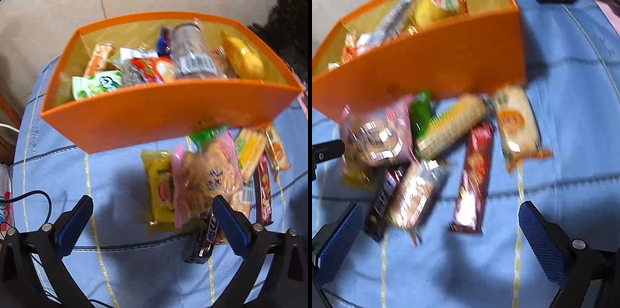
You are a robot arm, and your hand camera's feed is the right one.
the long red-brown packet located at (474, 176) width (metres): 0.028
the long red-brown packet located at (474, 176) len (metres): 0.118
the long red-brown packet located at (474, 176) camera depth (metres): 0.192
